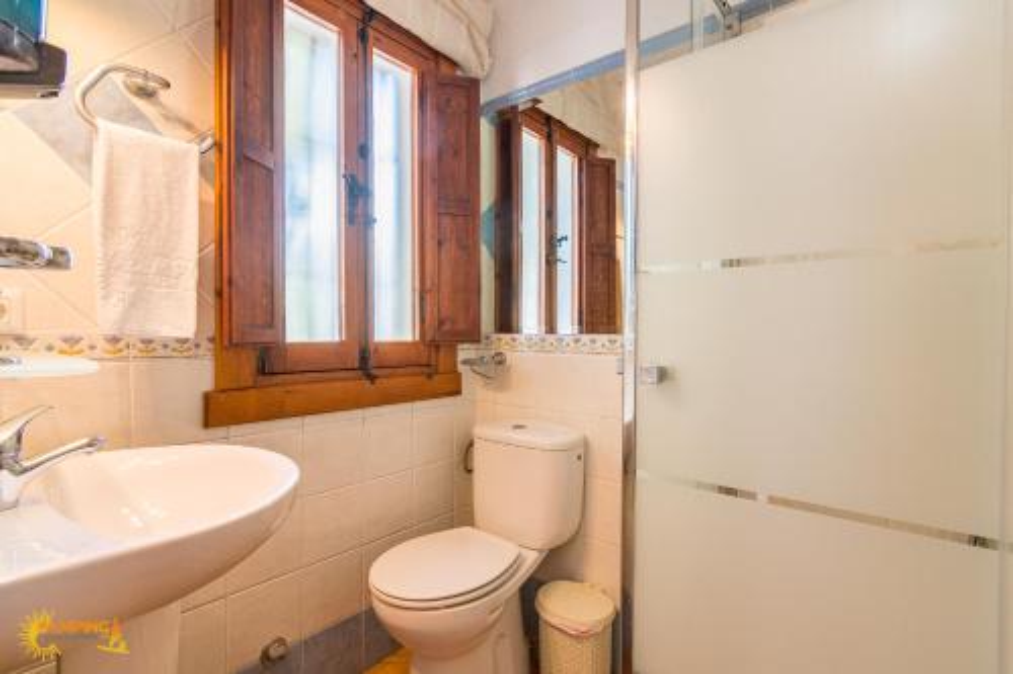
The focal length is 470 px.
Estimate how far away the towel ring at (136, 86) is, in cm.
97.3
